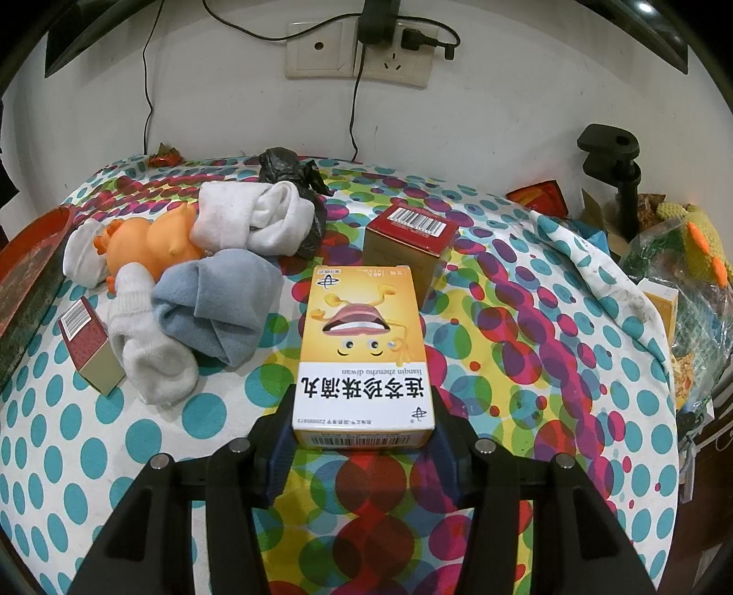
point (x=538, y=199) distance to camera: 298 millimeters
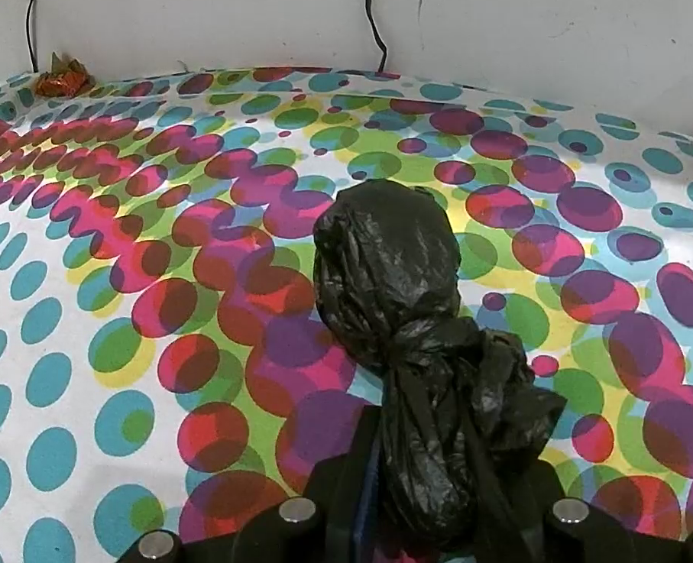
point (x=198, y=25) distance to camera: 293 millimeters
